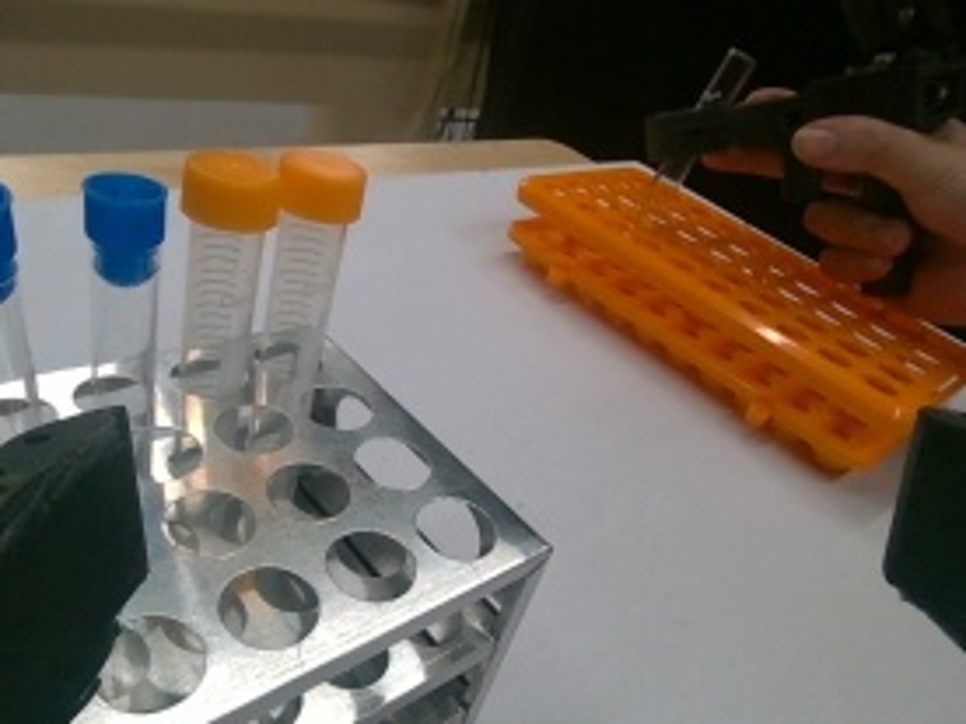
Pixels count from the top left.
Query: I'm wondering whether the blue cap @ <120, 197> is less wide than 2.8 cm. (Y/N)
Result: Y
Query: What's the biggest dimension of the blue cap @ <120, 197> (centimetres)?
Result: 2.3 cm
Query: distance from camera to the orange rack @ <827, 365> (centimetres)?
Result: 34.3 cm
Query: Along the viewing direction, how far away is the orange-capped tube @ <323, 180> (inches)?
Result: 6.7 in
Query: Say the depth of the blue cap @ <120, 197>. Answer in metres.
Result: 0.153 m
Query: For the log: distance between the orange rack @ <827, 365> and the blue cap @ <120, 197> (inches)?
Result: 12.1 in
